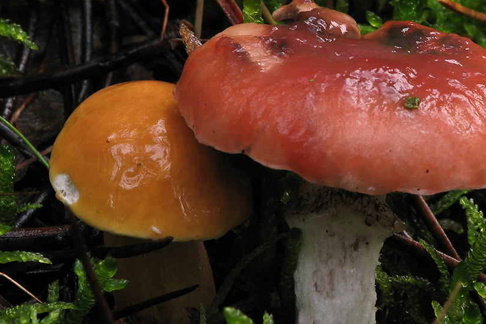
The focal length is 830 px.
**The white mushroom stem at [338, 277] from the yellow mushroom cap at [145, 168], distance? Answer in centimeters. Digits only.**
3.2

**Looking at the picture, what's the actual width of the yellow mushroom cap at [145, 168]? Answer in centimeters. Digits only.**
2.8

**Depth to the yellow mushroom cap at [145, 168], please. Answer in centimeters. Digits only.**
11.2

